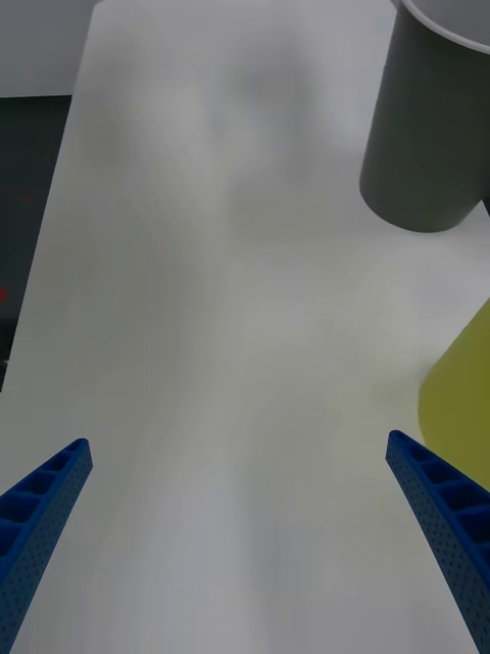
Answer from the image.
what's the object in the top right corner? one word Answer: Cup
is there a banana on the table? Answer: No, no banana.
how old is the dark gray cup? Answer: Can't tell its age from the photo.
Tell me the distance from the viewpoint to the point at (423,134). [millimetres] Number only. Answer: 422
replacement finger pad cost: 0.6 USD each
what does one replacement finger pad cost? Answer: 0.6 USD
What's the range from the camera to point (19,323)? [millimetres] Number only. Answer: 457
